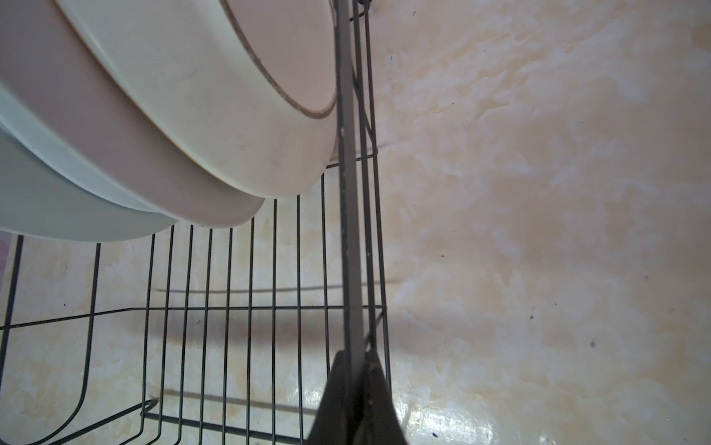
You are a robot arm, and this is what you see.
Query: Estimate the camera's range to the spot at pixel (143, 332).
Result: Roughly 30.0 centimetres from the viewpoint.
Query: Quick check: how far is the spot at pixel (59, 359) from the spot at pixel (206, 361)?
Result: Around 26.4 centimetres, point to point.
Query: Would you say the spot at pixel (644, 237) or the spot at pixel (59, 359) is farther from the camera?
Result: Farther: the spot at pixel (59, 359)
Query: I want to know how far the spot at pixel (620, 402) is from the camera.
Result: Looks like 15.9 centimetres.
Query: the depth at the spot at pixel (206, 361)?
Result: Maybe 26.4 centimetres.
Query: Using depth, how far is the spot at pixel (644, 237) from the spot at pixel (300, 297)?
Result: 26.4 centimetres or so.
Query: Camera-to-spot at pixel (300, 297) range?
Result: Depth: 24.1 centimetres.
